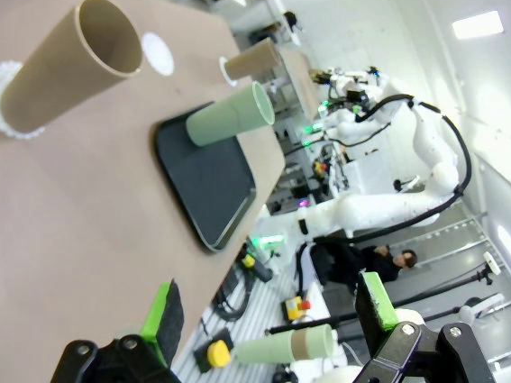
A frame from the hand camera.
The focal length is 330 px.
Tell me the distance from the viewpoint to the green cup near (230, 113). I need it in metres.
Its depth is about 0.590 metres.
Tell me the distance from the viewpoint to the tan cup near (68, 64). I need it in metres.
Its depth is about 0.230 metres.
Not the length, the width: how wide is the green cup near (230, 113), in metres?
I'd estimate 0.071 metres.
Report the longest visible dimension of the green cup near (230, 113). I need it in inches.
Approximately 6.8 inches.
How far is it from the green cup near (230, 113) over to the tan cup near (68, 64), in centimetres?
About 37.8 centimetres, straight-line.
